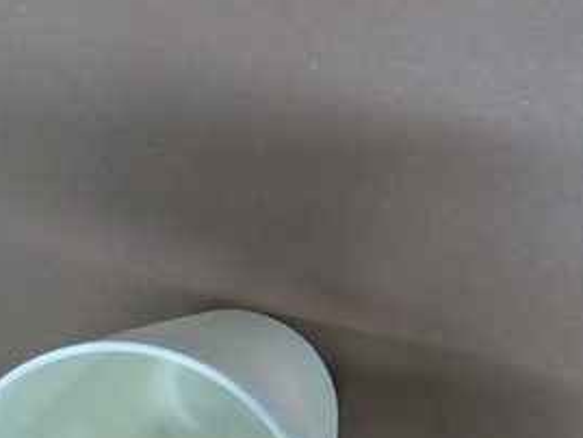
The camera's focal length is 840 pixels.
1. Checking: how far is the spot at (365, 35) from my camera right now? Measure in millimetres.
Roughly 218 millimeters from the viewpoint.
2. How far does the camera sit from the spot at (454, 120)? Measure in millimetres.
I'd estimate 215 millimeters.
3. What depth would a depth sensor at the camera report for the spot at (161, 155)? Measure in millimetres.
The spot at (161, 155) sits about 232 millimeters away.
